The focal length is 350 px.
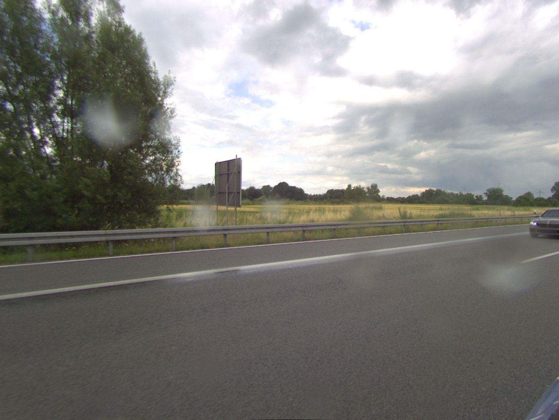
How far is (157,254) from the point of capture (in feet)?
34.7

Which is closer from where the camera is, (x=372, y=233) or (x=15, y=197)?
(x=15, y=197)

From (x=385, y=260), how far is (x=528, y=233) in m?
14.2

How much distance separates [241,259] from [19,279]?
4814mm

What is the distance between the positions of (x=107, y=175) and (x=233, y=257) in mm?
5065

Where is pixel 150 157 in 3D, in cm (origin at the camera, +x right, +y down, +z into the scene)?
(-572, -224, 1557)

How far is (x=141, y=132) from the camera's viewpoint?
12.6 meters

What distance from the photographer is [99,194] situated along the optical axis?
1192 cm

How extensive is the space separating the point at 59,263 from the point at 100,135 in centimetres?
640

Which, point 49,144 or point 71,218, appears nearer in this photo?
point 71,218

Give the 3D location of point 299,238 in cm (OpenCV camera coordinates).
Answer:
(93, 125, 1572)

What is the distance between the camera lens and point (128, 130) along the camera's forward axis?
39.6 feet

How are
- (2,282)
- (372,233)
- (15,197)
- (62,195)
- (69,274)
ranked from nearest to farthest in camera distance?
(2,282) → (69,274) → (15,197) → (62,195) → (372,233)

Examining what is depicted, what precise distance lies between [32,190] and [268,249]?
743 centimetres

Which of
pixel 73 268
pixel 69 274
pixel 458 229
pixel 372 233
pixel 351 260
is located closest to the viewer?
pixel 69 274

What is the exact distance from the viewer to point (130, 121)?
12.9 m

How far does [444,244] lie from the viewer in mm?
13204

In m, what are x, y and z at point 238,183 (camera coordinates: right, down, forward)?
(-2.11, -1.32, 17.90)

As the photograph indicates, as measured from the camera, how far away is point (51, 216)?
12.9 metres

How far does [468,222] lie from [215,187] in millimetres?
19431

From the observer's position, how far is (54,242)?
10053mm

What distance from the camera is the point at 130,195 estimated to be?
12.3m

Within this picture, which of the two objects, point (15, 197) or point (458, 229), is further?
point (458, 229)
